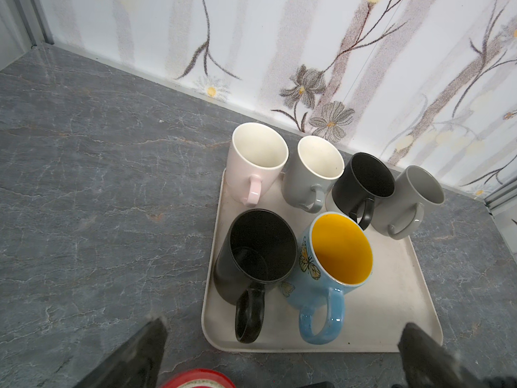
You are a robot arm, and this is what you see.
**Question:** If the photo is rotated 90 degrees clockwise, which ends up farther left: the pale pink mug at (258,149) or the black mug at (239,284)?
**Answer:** the black mug

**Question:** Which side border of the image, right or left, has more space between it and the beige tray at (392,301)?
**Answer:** left

